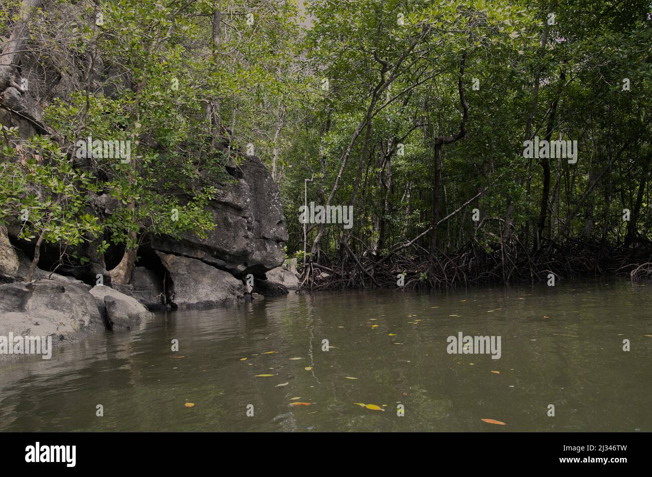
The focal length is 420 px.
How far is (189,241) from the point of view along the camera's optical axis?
1243 cm

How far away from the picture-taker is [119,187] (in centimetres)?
864

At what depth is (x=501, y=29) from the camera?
9.86 meters

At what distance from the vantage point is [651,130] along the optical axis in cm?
1423

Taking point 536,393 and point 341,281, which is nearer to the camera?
point 536,393

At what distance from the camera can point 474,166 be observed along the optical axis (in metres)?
15.3

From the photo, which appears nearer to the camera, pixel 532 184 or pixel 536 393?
pixel 536 393

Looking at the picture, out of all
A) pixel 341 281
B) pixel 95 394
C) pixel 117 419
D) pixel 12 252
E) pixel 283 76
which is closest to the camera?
pixel 117 419

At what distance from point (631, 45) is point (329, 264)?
11850 mm

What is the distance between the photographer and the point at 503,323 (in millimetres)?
5555

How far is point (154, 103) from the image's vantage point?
9.40 m

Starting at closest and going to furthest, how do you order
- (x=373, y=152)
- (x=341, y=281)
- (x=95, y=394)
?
(x=95, y=394), (x=341, y=281), (x=373, y=152)

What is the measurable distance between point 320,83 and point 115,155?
6.70 metres

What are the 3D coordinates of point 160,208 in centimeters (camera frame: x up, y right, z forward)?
(73, -402, 1007)

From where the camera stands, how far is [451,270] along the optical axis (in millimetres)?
13609

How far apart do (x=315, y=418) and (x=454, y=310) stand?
513 centimetres

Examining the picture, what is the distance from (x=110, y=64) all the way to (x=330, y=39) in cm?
664

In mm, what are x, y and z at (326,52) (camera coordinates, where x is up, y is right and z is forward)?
(5605, 8, 12516)

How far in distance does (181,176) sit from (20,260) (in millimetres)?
4307

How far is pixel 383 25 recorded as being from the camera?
1195 centimetres

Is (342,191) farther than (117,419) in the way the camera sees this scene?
Yes

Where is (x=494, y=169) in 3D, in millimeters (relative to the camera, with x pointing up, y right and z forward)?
(2315, 5645, 13898)

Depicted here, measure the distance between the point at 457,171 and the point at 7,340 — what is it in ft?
47.6
